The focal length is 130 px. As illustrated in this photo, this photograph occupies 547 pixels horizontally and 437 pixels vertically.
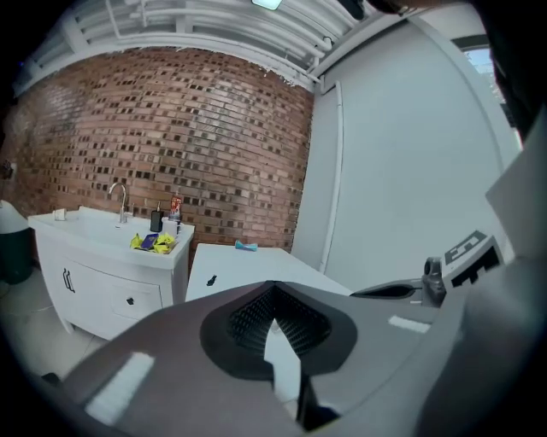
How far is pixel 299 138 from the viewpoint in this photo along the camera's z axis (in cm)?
109.5

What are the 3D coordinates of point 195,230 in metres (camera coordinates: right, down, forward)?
(-0.546, 0.093, 0.830)

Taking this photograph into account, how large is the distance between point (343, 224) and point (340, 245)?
0.445 feet

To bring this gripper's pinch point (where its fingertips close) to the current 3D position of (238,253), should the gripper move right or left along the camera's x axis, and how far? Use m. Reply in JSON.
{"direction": "left", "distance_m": 0.203}

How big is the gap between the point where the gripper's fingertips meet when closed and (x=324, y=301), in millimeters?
46

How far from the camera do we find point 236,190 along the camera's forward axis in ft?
3.021

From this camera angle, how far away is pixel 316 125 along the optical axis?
3.513ft

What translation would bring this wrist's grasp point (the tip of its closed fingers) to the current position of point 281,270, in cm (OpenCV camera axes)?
(3.5, 20.0, 48.6)

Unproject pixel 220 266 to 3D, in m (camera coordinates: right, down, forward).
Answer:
(-0.220, 0.209, 0.508)

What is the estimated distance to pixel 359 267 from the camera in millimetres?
613

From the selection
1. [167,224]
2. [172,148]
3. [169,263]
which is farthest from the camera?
[172,148]

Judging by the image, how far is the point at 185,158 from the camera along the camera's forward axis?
2.437 ft

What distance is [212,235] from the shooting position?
0.884 metres

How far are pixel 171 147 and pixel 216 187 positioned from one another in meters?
0.441

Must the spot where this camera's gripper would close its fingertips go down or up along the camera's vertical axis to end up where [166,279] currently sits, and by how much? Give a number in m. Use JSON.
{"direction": "down", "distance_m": 0.185}

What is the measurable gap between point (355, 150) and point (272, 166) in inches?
24.76

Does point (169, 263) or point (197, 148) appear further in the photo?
point (197, 148)

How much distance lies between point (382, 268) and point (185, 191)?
4.088 feet

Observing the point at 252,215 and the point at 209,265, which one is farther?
the point at 252,215

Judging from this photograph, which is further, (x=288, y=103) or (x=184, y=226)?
(x=288, y=103)

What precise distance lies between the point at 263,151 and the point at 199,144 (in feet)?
1.602

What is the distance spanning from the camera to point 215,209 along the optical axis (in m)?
0.876

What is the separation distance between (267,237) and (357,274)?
70.8 cm

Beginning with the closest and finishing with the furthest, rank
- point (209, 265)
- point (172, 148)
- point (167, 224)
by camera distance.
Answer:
point (209, 265)
point (167, 224)
point (172, 148)

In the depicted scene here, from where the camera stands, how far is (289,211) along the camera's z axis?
3.709 ft

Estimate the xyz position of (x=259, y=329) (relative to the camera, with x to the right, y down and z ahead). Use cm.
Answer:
(-1.0, 8.4, 7.9)

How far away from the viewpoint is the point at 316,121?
1076mm
